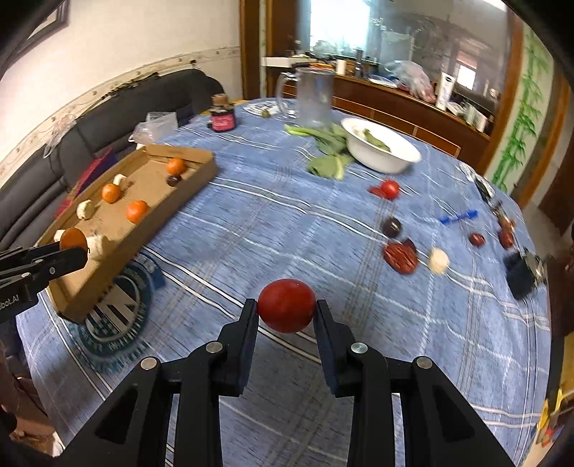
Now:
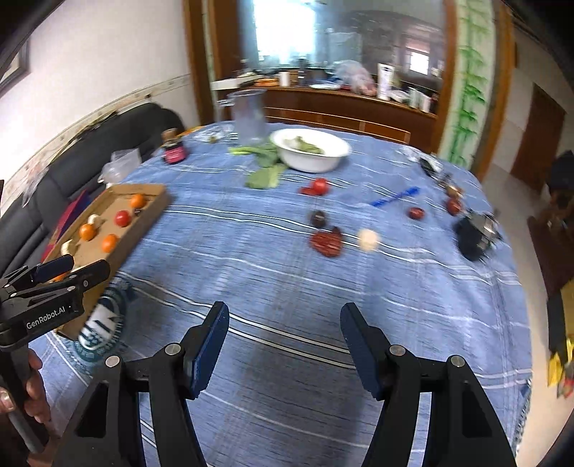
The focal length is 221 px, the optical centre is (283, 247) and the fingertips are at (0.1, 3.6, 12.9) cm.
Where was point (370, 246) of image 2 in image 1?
[440, 268]
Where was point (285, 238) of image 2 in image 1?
[356, 242]
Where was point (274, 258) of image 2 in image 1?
[344, 264]
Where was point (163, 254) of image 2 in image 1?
[205, 235]
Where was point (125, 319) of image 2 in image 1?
[147, 311]
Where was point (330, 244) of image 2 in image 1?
[404, 259]
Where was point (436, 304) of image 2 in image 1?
[487, 339]
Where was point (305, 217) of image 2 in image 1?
[376, 222]
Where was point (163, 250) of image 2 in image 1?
[204, 230]
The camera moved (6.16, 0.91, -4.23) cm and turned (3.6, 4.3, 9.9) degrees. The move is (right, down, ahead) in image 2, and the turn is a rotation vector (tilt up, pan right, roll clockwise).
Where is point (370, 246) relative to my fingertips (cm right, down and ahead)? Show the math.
Match in image 1: (440, 268)
Lens distortion: too large to triangulate
Estimated depth ≈ 26.6 cm
Right of the camera ≈ 11.1 cm
Down from the camera ≈ -0.2 cm
Offset = (right, down, depth) − fingertips = (11.1, -0.2, 26.6) − (0.1, 3.6, 12.9) = (11.0, -3.8, 13.7) cm
Between the fingers? no
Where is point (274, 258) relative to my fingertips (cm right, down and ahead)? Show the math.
Match in image 1: (344, 264)
Lens distortion: small
With the camera's turn undone = (344, 264) rotated by (-3.6, -4.3, -9.9) degrees = (330, 268)
Parallax in x = 330 − 274 = 56 px
Pixels from centre = 330 − 283 = 47 px
Depth = (focal length × move right − pixels from centre × move ahead) ÷ parallax = (221 × 6.16 − 47 × (-4.23)) ÷ 56 = (1361.36 − (-198.81)) ÷ 56 = 1560.17 ÷ 56 = 27.9 cm
Right of the camera = (x − centre x) × depth ÷ focal length = (274 − 283) × 27.9 ÷ 221 = -1.1 cm
Down from the camera = (y − centre y) × depth ÷ focal length = (258 − 247) × 27.9 ÷ 221 = 1.4 cm
Offset = (right, down, depth) − fingertips = (-1.1, 1.4, 27.9) − (0.1, 3.6, 12.9) = (-1.2, -2.2, 15.0) cm
Between the fingers? no
